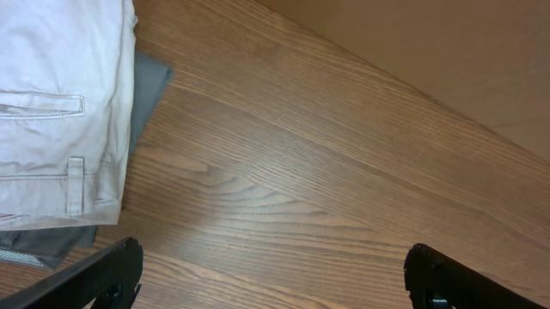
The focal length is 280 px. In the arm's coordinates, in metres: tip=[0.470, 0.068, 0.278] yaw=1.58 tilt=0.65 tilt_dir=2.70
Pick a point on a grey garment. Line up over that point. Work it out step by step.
Grey garment: pixel (39, 248)
Going straight down, the gripper lands at: (206, 206)
Gap right in the picture ≈ -0.165 m
Gap up in the picture ≈ -0.039 m
Picture right, in the arm's axes = (cos(yaw), sin(yaw)) = (cos(1.58), sin(1.58)) = (-0.009, 1.000)
Picture up, in the arm's axes = (-sin(yaw), cos(yaw)) = (-1.000, -0.009)
Move = gap right × picture right + gap up × picture up = -0.165 × (-0.009, 1.000) + (-0.039) × (-1.000, -0.009) = (0.040, -0.165) m
New position = tip + move = (0.470, 0.068) + (0.040, -0.165) = (0.510, -0.097) m
Length of the move = √(0.040² + (-0.165)²) = 0.170 m
Lined up already (within 0.02 m)? 0.170 ≥ 0.02, so no
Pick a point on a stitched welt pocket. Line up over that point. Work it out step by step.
Stitched welt pocket: pixel (23, 106)
Going straight down, the gripper lands at: (206, 206)
Gap right in the picture ≈ -0.176 m
Gap up in the picture ≈ 0.098 m
Picture right, in the arm's axes = (cos(yaw), sin(yaw)) = (cos(1.58), sin(1.58)) = (-0.009, 1.000)
Picture up, in the arm's axes = (-sin(yaw), cos(yaw)) = (-1.000, -0.009)
Move = gap right × picture right + gap up × picture up = -0.176 × (-0.009, 1.000) + 0.098 × (-1.000, -0.009) = (-0.096, -0.177) m
New position = tip + move = (0.470, 0.068) + (-0.096, -0.177) = (0.374, -0.109) m
Length of the move = √((-0.096)² + (-0.177)²) = 0.201 m
Lined up already (within 0.02 m)? 0.201 ≥ 0.02, so no
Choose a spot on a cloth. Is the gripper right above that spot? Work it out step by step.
Cloth: pixel (67, 39)
Going straight down, the gripper lands at: (206, 206)
Gap right in the picture ≈ -0.145 m
Gap up in the picture ≈ 0.167 m
Picture right, in the arm's axes = (cos(yaw), sin(yaw)) = (cos(1.58), sin(1.58)) = (-0.009, 1.000)
Picture up, in the arm's axes = (-sin(yaw), cos(yaw)) = (-1.000, -0.009)
Move = gap right × picture right + gap up × picture up = -0.145 × (-0.009, 1.000) + 0.167 × (-1.000, -0.009) = (-0.166, -0.147) m
New position = tip + move = (0.470, 0.068) + (-0.166, -0.147) = (0.304, -0.079) m
Length of the move = √((-0.166)² + (-0.147)²) = 0.222 m
Lined up (within 0.02 m)? 0.222 ≥ 0.02, so no
